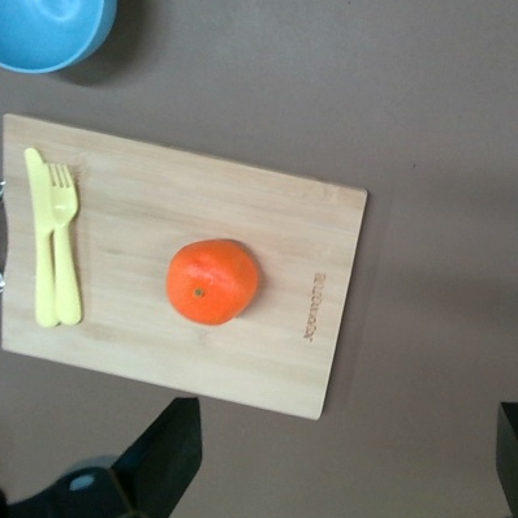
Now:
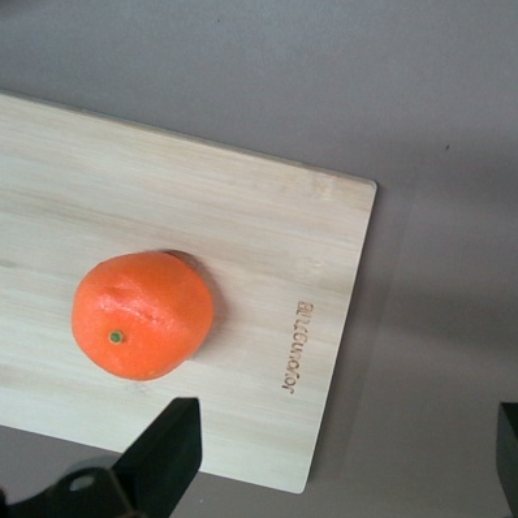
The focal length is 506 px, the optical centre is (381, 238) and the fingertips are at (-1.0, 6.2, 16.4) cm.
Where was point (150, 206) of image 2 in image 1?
[214, 209]
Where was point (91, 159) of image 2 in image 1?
[176, 178]
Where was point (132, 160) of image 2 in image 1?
[203, 178]
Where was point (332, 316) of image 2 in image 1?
[339, 284]
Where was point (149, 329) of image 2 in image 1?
[219, 288]
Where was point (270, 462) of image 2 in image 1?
[295, 395]
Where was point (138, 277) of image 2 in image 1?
[212, 254]
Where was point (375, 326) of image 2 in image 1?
[369, 292]
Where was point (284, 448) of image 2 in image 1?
[305, 384]
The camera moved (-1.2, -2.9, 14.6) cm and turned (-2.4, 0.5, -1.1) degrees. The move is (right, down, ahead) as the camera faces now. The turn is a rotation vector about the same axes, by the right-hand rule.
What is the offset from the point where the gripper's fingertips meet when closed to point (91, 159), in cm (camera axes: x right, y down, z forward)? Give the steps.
In image 1: (176, 178)
Lens distortion: small
Without the rotation = (176, 178) rotated by (2.4, -0.5, 1.1) degrees = (171, 152)
Disparity in x = 171 - 91 = 80 px
Pixels from centre = 171 - 381 = -210 px
Depth = (focal length · move right - pixels from centre · move ahead) / disparity = (506 · (-1.2) - (-210) · 14.6) / 80 = (-607.2 - (-3066)) / 80 = 2458.8 / 80 = 30.7 cm
Right of the camera ≈ -17.7 cm
Down from the camera ≈ -4.9 cm
Offset = (right, down, depth) - fingertips = (-17.7, -4.9, 30.7) - (-1.0, 6.2, 16.4) = (-16.7, -11.1, 14.3) cm
Would closing now pinch that exact spot? no
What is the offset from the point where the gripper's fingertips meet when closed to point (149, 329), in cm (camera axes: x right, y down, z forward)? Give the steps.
In image 1: (219, 288)
Lens distortion: small
Without the rotation = (219, 288) rotated by (2.4, -0.5, 1.1) degrees = (214, 264)
Disparity in x = 214 - 149 = 65 px
Pixels from centre = 214 - 381 = -167 px
Depth = (focal length · move right - pixels from centre · move ahead) / disparity = (506 · (-1.2) - (-167) · 14.6) / 65 = (-607.2 - (-2438.2)) / 65 = 1831 / 65 = 28.2 cm
Right of the camera = (x - centre x) · depth / focal length = (149 - 381) · 28.2 / 506 = -12.9 cm
Down from the camera = (y - centre y) · depth / focal length = (329 - 238) · 28.2 / 506 = 5.1 cm
Offset = (right, down, depth) - fingertips = (-12.9, 5.1, 28.2) - (-1.0, 6.2, 16.4) = (-11.9, -1.1, 11.8) cm
Would closing now pinch that exact spot? no
